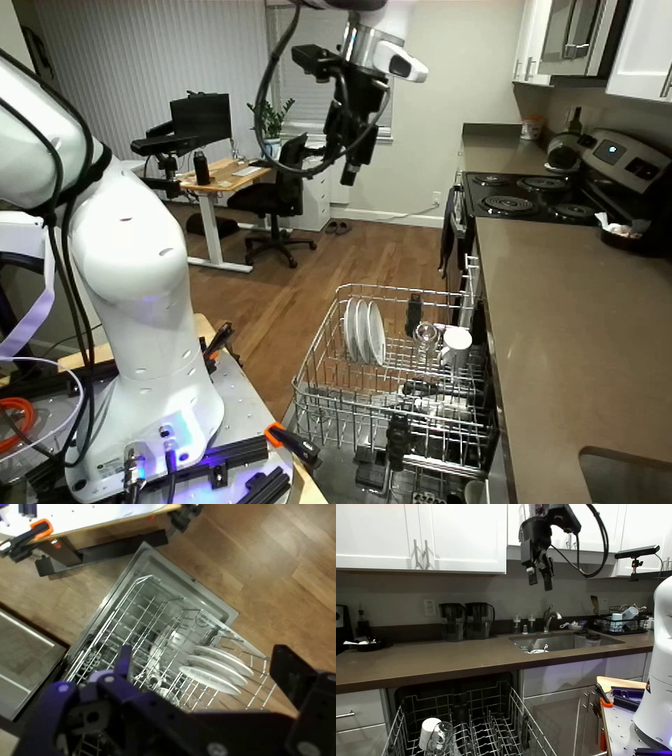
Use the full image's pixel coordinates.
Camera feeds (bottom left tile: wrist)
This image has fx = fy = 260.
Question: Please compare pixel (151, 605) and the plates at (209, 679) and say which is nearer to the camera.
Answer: the plates at (209, 679)

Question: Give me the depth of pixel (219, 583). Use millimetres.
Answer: 1506 millimetres

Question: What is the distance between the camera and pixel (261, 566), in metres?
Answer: 1.538 metres

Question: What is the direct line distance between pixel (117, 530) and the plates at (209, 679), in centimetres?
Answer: 94.6 centimetres

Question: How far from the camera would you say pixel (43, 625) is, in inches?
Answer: 51.9 inches

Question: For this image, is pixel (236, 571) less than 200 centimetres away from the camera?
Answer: yep

